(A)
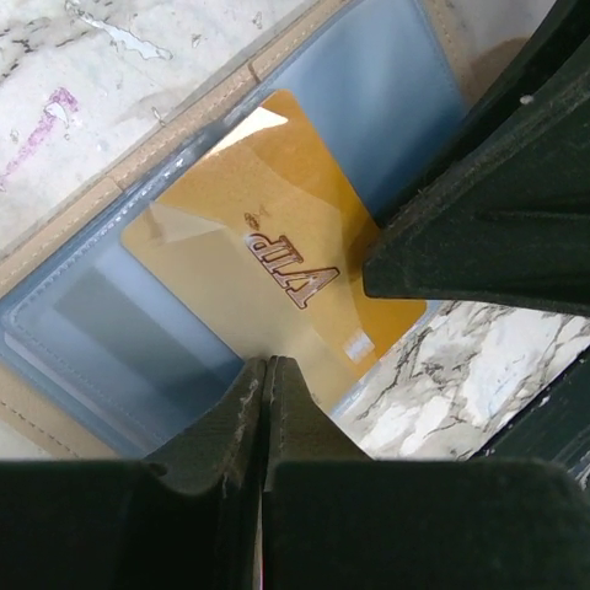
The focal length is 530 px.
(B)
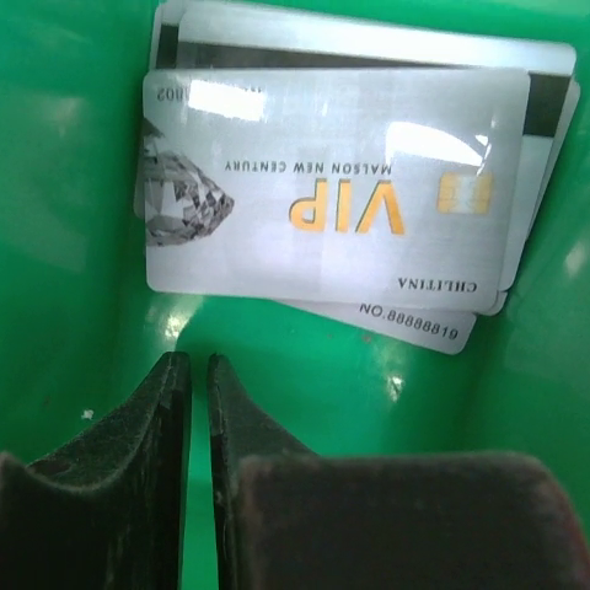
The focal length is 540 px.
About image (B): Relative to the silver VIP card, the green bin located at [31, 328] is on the left in the image.
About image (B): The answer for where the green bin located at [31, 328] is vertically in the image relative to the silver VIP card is down.
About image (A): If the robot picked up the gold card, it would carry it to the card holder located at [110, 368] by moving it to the left in the frame.
